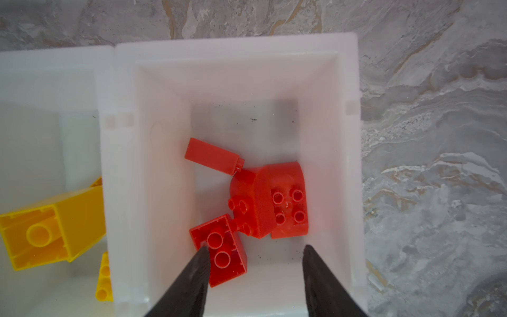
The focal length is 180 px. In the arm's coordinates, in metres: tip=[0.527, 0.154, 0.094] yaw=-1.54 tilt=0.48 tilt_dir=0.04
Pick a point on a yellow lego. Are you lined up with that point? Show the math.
Yellow lego: at (104, 291)
Spot straight below the gripper: (253, 227)
Gap right in the image ≈ -0.108 m
Gap up in the image ≈ -0.042 m
Image right, in the arm's axes = (cos(yaw), sin(yaw)) = (cos(-1.54), sin(-1.54)) = (0.031, -1.000)
Image up, in the arm's axes = (-sin(yaw), cos(yaw)) = (1.000, 0.031)
Move = gap right * image right + gap up * image up = -0.108 * (0.031, -1.000) + (-0.042) * (1.000, 0.031) = (-0.045, 0.107) m
Target = tip + move = (0.527, 0.154) + (-0.045, 0.107) = (0.482, 0.261) m
Length of the move = sqrt((-0.045)^2 + 0.107^2) = 0.116 m
Lined up (within 0.02 m)? 0.116 >= 0.02, so no
